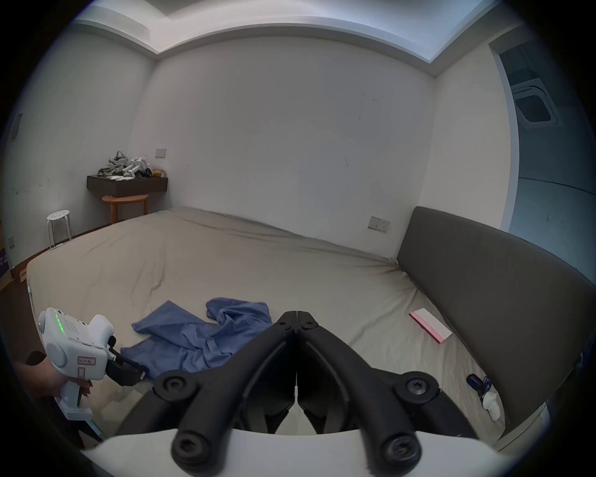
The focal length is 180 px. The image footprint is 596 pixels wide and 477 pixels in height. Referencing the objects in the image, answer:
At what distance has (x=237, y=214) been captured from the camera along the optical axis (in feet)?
4.66

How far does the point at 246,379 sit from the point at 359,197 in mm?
1381

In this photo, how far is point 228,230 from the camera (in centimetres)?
112.0

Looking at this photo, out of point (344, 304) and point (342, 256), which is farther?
point (342, 256)

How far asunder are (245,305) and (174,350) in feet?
0.76

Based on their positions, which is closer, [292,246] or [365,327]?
[365,327]

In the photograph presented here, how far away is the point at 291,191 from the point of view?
4.351 ft

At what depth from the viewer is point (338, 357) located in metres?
0.06

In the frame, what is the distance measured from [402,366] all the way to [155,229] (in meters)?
1.34

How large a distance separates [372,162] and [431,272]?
88.8cm

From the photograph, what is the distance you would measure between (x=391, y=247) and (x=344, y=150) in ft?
2.88

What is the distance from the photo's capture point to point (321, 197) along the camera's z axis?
1315mm

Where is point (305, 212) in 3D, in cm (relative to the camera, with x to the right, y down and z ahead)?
(6.2, -20.7, 136.0)

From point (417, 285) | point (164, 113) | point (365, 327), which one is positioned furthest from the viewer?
point (164, 113)

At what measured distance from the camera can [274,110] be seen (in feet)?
3.78

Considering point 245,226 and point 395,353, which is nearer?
point 395,353

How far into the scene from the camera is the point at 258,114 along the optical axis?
46.10 inches

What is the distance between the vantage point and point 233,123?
120.5cm

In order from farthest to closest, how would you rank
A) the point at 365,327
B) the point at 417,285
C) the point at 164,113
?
the point at 164,113 > the point at 417,285 > the point at 365,327

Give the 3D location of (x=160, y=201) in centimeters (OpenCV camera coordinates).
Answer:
(-145.6, -39.5, 146.6)

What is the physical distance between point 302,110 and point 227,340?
4.845ft

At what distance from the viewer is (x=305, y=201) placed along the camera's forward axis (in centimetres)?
133.5

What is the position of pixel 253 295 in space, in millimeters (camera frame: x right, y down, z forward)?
(-159, 202, 590)
